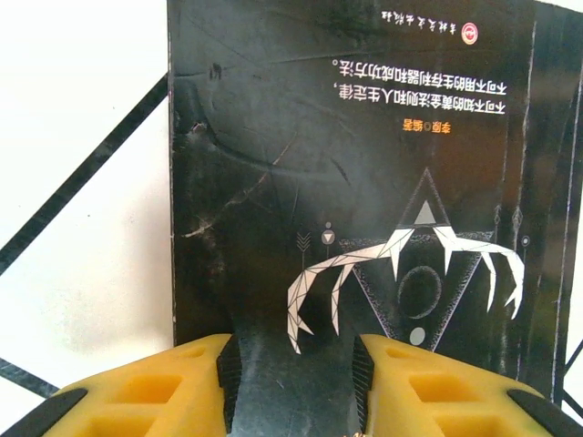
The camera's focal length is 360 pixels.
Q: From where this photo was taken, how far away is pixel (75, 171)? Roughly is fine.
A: I'd say 9cm.
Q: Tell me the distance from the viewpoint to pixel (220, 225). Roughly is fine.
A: The depth is 10cm.
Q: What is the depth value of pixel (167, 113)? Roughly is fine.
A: Roughly 9cm.
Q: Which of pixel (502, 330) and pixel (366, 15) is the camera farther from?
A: Pixel (502, 330), it's more distant.
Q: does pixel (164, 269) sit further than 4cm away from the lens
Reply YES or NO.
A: YES
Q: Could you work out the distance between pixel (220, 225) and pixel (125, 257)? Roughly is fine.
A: Best guess: 3cm.
